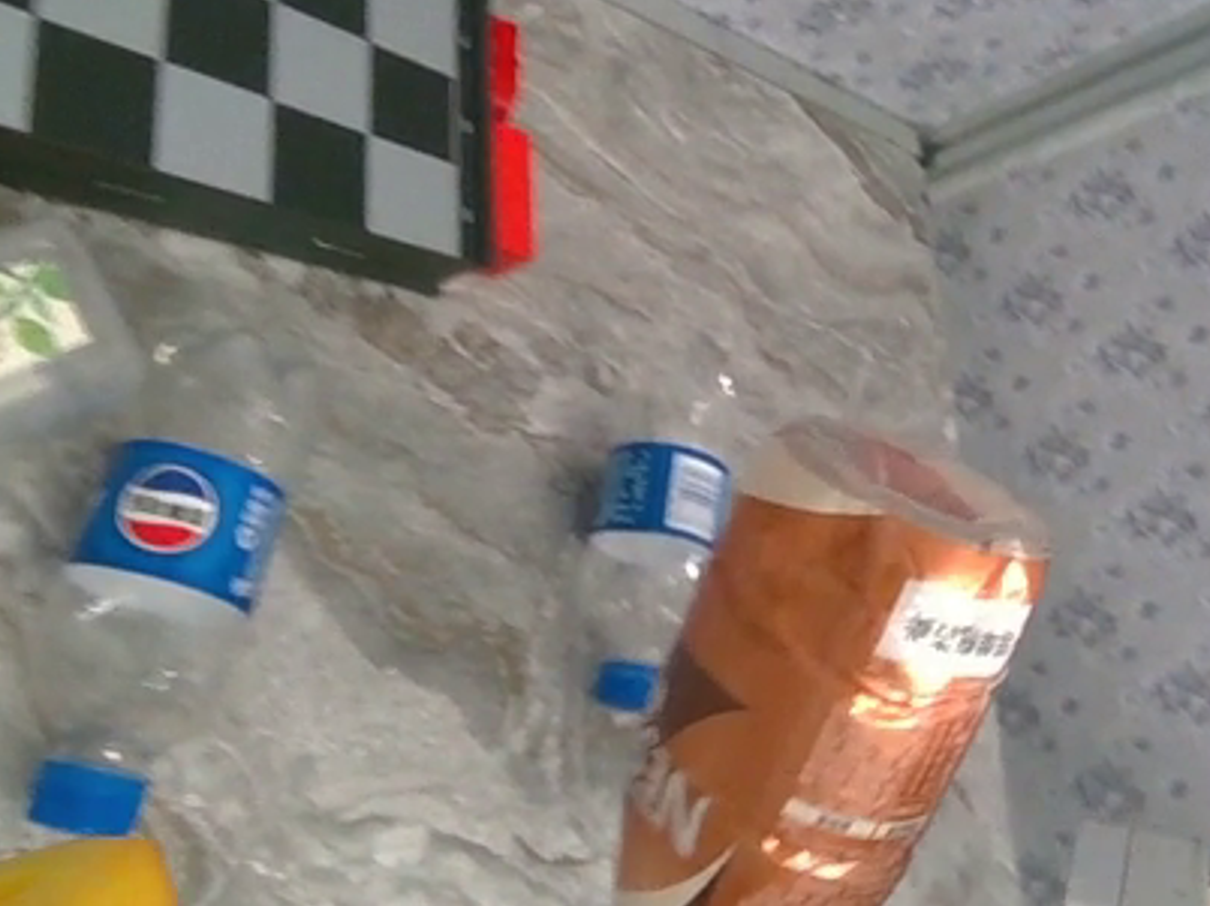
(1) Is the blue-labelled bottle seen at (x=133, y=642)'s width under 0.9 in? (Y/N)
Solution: N
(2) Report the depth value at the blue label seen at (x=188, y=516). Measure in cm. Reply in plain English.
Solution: The camera sees the blue label seen at (x=188, y=516) at a depth of 35.0 cm.
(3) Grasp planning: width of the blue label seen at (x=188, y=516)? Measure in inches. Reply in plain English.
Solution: The width across the blue label seen at (x=188, y=516) works out to 2.0 in.
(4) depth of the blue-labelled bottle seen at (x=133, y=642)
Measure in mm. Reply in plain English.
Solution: From where the picture was taken, the blue-labelled bottle seen at (x=133, y=642) is about 341 mm away.
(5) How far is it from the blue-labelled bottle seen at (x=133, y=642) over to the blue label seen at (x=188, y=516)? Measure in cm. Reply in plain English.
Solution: The blue label seen at (x=188, y=516) lies at a distance from the blue-labelled bottle seen at (x=133, y=642) of about 3.9 cm.
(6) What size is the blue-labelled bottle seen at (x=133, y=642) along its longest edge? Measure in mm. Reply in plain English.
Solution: A ruler laid along the blue-labelled bottle seen at (x=133, y=642) would read about 154 mm.
